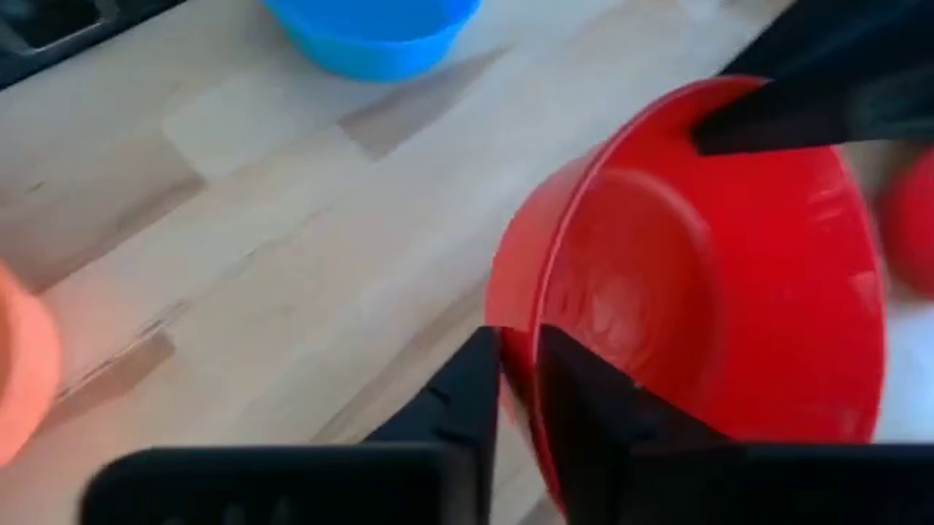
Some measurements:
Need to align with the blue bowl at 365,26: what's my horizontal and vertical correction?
Left: 0.075m; up: 0.088m
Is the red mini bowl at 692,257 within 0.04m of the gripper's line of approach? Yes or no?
No
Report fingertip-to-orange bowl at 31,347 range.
0.178m
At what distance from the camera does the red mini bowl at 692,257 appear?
0.155m
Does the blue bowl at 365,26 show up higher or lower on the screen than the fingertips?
Higher
